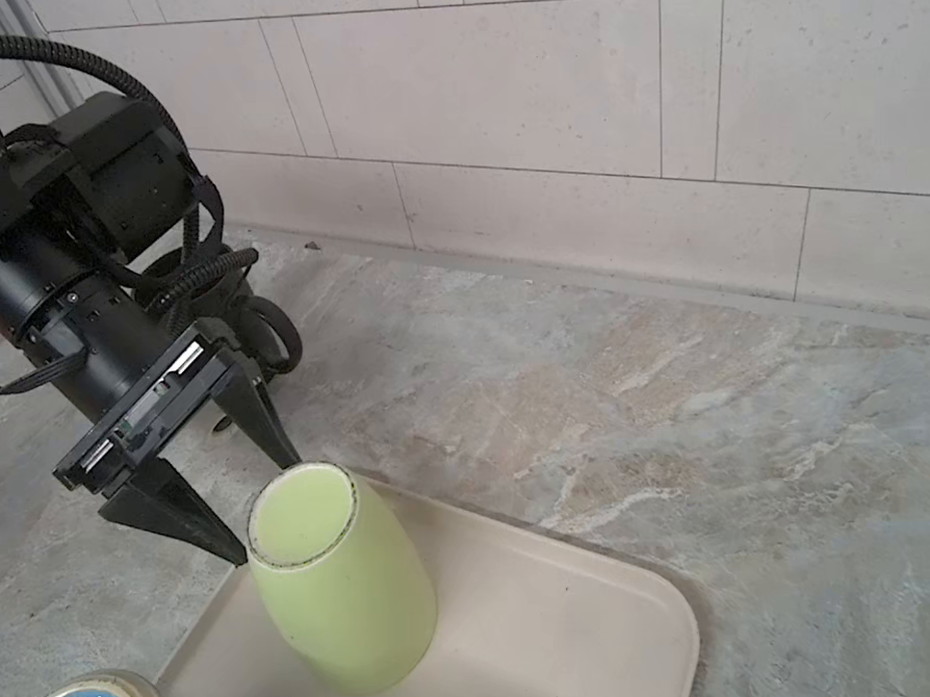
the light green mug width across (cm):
7.5
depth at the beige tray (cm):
38.0
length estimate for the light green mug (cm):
12.2
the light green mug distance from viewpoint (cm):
33.1
